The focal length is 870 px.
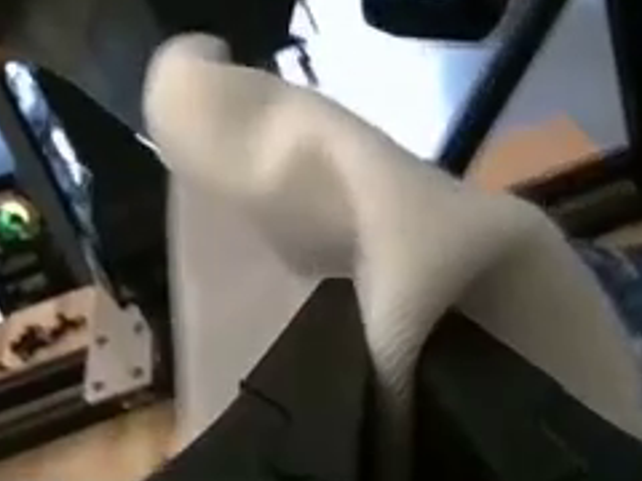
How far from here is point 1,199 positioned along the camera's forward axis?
204.0 centimetres

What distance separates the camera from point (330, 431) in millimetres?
68

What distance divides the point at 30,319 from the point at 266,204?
71.2 centimetres

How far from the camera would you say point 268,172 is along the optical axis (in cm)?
10.5

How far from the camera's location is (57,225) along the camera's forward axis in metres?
2.00

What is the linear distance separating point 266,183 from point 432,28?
0.376ft

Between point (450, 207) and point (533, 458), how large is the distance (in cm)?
3.7

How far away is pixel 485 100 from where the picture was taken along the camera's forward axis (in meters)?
0.56

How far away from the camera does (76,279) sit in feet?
6.96

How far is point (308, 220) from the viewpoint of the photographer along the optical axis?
0.338 ft

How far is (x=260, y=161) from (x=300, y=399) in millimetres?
41

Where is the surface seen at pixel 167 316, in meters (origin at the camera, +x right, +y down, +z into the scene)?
(-0.108, 0.053, 0.610)

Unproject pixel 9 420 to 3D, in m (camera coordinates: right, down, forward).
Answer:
(-0.230, 0.132, 0.642)

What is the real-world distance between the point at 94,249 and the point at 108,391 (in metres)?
0.12

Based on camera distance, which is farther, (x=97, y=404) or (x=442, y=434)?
(x=97, y=404)

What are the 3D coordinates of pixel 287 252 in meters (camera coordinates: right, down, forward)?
(-0.004, 0.001, 0.107)

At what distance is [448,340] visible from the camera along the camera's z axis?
3.40 inches

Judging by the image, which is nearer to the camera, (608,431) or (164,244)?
(608,431)

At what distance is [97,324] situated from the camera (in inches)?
26.94
